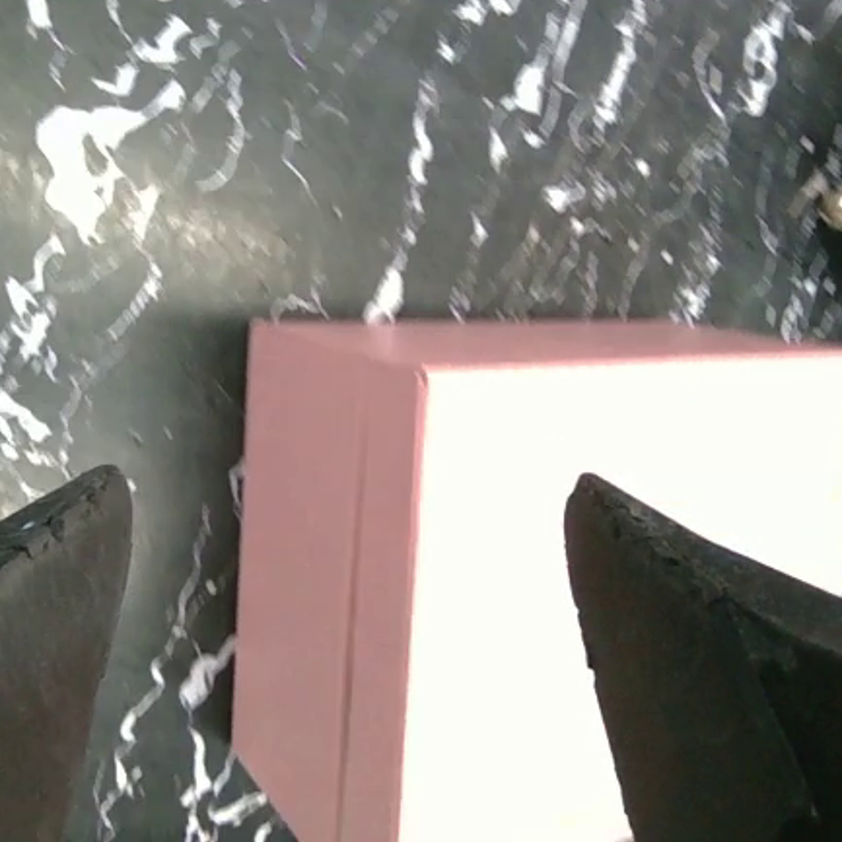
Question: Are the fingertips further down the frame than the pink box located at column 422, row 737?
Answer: No

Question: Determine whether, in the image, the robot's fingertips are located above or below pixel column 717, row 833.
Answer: Above

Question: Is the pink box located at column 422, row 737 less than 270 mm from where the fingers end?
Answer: Yes

